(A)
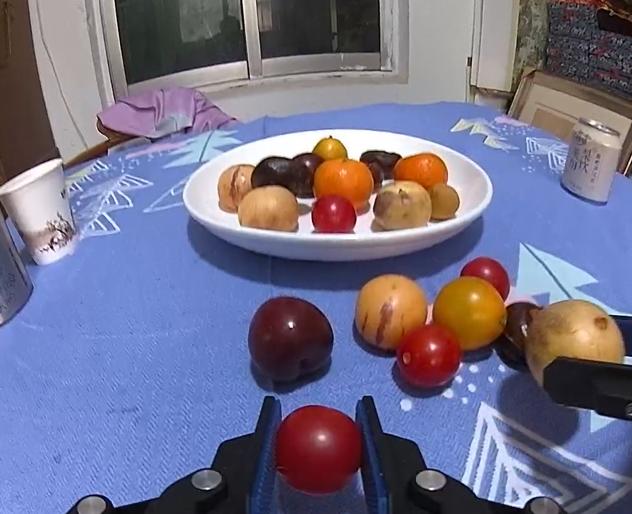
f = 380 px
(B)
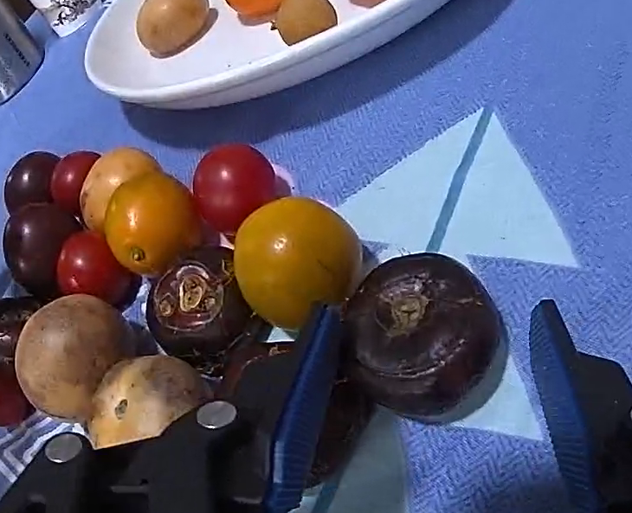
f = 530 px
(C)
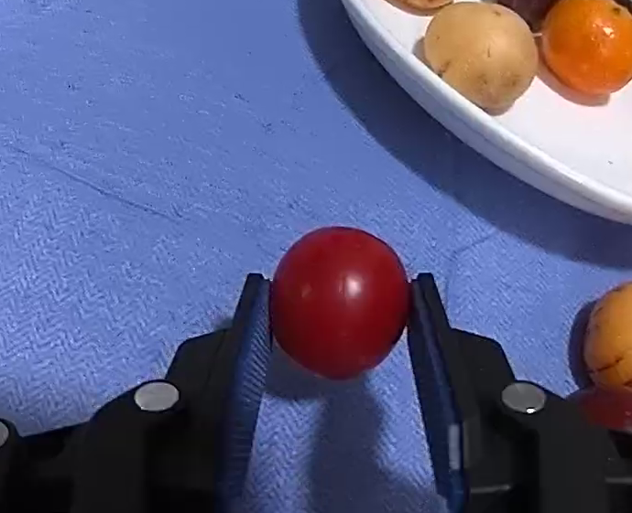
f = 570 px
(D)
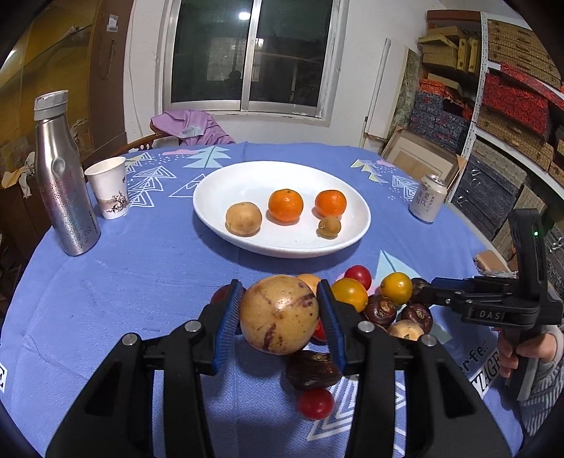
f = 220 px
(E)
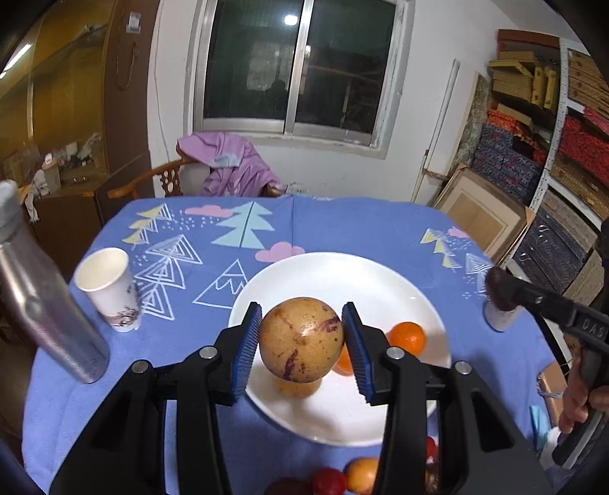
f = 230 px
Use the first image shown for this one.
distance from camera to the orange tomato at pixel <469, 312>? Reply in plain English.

As far as I can tell, the orange tomato at pixel <469, 312> is 6.8 inches from the camera.

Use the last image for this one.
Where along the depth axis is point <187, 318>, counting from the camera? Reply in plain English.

From where the picture was taken, point <187, 318> is about 10.2 inches away.

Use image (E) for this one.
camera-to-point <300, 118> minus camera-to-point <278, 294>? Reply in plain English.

Behind point <278, 294>, at a greater camera distance, sits point <300, 118>, by 36.4 inches.

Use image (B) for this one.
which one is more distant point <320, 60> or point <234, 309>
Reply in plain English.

Between point <320, 60> and point <234, 309>, the more distant from the lens is point <320, 60>.

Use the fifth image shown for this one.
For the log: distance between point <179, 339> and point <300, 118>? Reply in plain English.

The straight-line distance between point <179, 339> and point <300, 118> is 52.1 inches.

